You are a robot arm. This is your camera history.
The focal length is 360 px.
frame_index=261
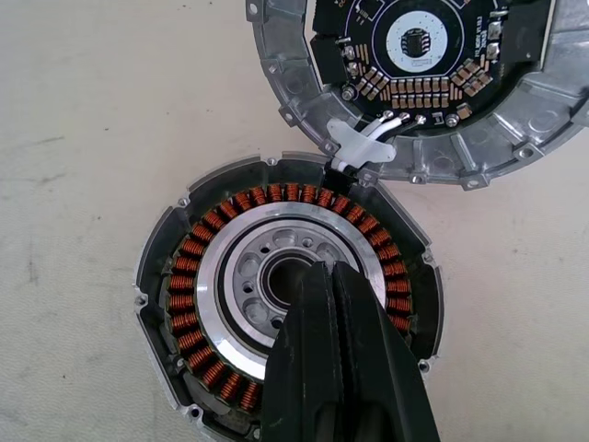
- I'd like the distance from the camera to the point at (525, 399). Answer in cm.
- 11.8 centimeters.
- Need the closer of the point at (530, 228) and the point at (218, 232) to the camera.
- The point at (218, 232).
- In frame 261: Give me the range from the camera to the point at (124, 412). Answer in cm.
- 10.9 centimeters.
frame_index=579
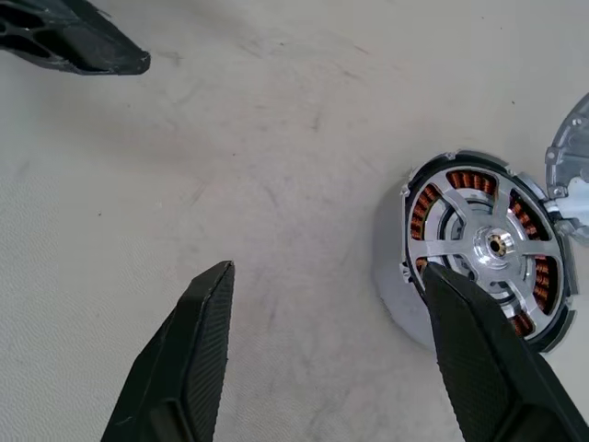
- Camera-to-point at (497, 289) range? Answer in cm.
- 15.2 centimeters.
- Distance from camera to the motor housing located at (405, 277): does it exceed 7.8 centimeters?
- Yes.
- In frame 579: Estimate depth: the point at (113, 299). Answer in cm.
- 12.9 centimeters.
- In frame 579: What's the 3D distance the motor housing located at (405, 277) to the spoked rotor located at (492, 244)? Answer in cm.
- 4.6 centimeters.
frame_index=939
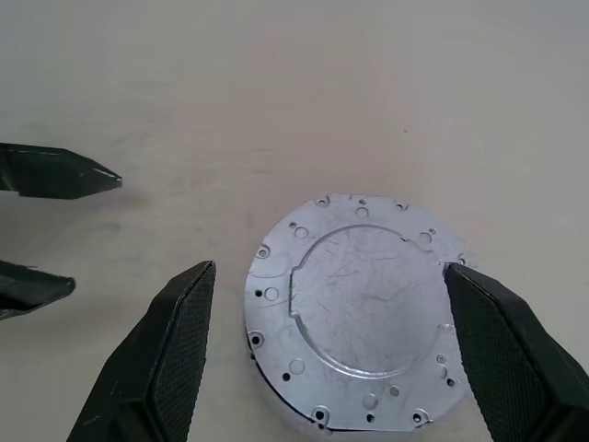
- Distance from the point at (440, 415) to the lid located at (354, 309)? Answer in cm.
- 4.6 centimeters.
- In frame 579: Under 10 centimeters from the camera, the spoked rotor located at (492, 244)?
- No.
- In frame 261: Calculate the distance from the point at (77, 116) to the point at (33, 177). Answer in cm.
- 3.8 centimeters.
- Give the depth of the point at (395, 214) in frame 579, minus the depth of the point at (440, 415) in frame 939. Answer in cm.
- 4.6 centimeters.
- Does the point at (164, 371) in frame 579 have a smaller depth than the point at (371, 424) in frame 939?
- Yes.
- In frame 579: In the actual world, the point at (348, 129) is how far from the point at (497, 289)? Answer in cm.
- 10.4 centimeters.
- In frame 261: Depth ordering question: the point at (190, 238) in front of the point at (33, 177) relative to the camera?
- Yes.
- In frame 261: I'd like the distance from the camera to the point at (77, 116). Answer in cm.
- 17.1 centimeters.
